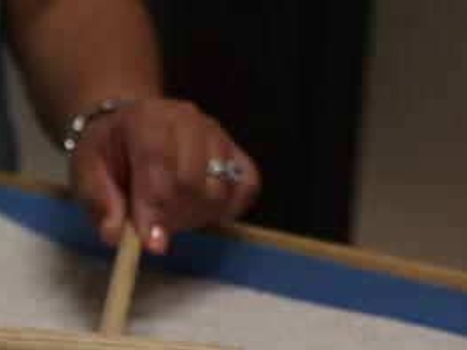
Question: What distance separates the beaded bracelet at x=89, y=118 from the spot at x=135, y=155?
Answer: about 9.8 centimetres

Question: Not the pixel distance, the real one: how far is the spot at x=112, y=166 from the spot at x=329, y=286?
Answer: about 12.9 centimetres

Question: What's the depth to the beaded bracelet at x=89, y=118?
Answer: about 114.2 centimetres

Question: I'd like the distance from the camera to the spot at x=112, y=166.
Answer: about 108.2 centimetres

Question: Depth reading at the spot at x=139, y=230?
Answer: about 104.1 centimetres

